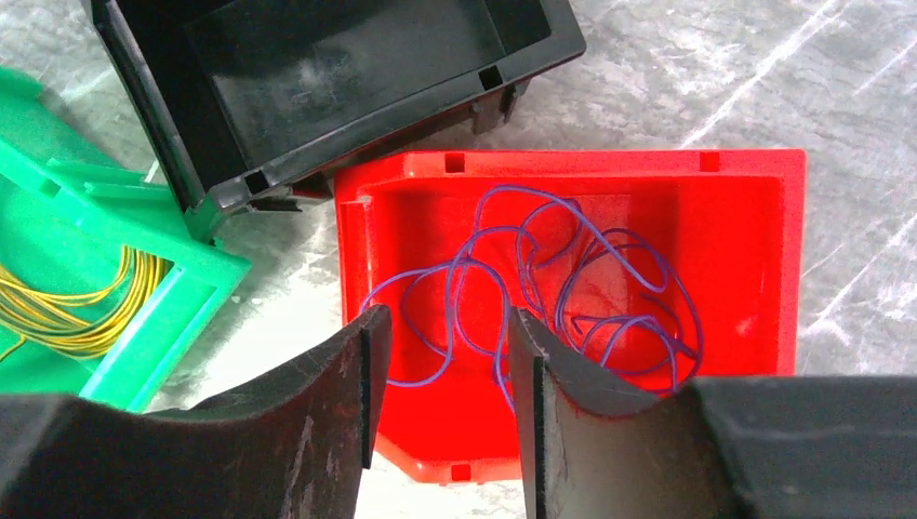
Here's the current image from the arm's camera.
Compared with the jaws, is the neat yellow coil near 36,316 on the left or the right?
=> For the neat yellow coil near 36,316, it's left.
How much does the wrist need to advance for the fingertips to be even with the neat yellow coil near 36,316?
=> 4.8 cm along the approach axis.
